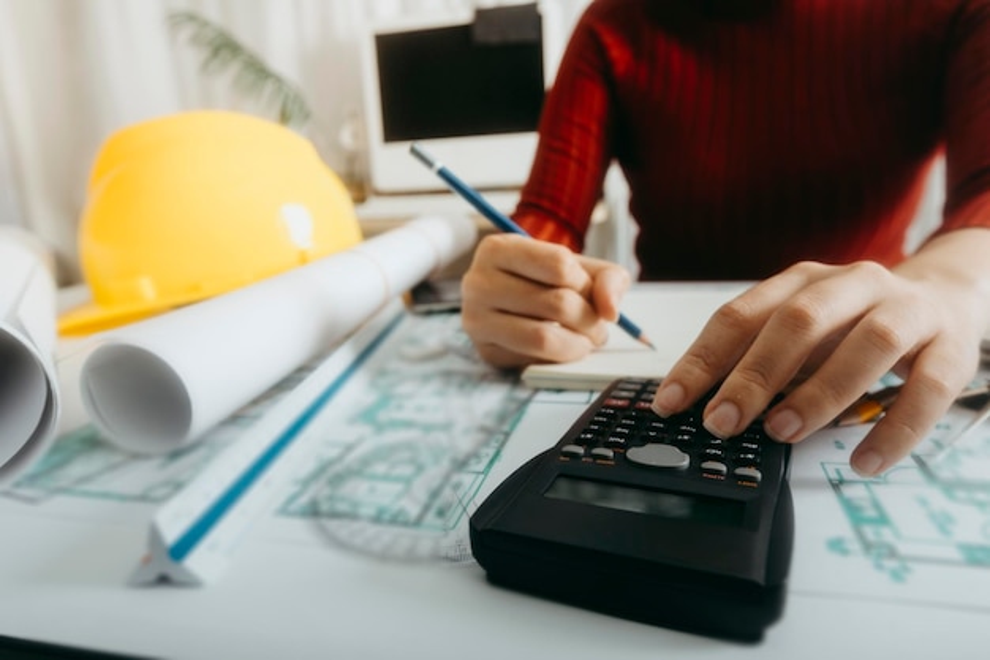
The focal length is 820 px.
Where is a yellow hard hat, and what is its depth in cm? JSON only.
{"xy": [201, 212], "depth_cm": 62.1}
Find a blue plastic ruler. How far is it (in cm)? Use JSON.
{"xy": [249, 472], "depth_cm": 40.8}
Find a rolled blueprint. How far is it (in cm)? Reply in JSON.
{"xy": [252, 337], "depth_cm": 48.4}
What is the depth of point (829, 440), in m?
0.432
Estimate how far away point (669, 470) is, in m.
0.376
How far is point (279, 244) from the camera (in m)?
0.652
